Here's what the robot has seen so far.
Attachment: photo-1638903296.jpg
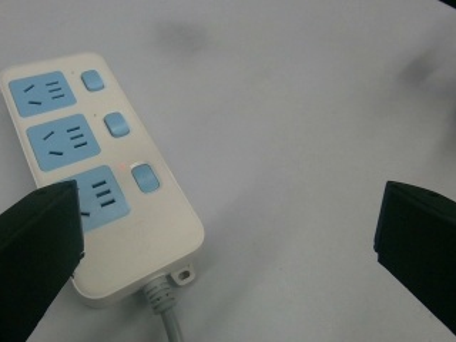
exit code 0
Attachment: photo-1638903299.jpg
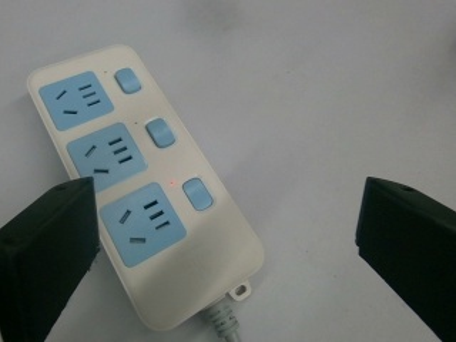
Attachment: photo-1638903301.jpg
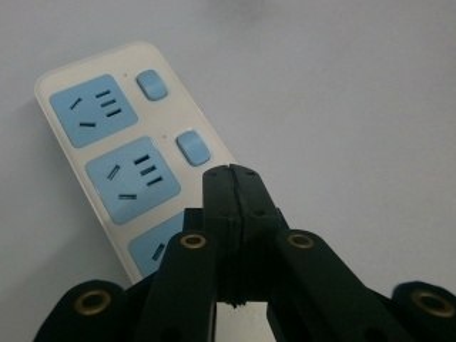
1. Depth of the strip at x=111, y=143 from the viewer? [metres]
roughly 0.145m
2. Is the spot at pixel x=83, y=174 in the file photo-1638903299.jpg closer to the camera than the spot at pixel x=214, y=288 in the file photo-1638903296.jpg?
yes
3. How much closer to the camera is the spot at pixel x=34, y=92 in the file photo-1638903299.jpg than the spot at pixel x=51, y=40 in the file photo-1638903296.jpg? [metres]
0.084m
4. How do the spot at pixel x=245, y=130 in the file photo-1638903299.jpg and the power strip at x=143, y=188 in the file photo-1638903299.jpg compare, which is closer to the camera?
the power strip at x=143, y=188 in the file photo-1638903299.jpg
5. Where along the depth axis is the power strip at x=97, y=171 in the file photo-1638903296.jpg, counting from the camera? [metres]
roughly 0.170m
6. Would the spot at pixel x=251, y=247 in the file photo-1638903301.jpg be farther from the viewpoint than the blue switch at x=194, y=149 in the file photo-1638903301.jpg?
no
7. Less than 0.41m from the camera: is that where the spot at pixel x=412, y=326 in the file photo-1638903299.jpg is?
yes
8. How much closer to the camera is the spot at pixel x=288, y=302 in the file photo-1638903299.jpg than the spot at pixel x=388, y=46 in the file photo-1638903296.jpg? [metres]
0.191m
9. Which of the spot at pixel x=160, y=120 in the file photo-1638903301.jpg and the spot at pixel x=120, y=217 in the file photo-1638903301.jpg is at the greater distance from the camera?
the spot at pixel x=160, y=120 in the file photo-1638903301.jpg
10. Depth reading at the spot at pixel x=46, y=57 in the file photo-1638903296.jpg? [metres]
roughly 0.242m
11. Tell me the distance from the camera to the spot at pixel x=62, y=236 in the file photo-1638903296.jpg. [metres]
roughly 0.073m
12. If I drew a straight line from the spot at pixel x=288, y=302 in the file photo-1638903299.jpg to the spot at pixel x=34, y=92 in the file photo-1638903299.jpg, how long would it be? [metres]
roughly 0.193m
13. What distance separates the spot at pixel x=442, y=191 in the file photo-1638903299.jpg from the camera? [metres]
roughly 0.245m
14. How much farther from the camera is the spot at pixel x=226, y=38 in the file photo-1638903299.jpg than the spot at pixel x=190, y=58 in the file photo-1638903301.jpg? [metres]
0.050m
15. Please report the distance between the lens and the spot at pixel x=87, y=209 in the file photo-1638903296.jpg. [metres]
roughly 0.157m
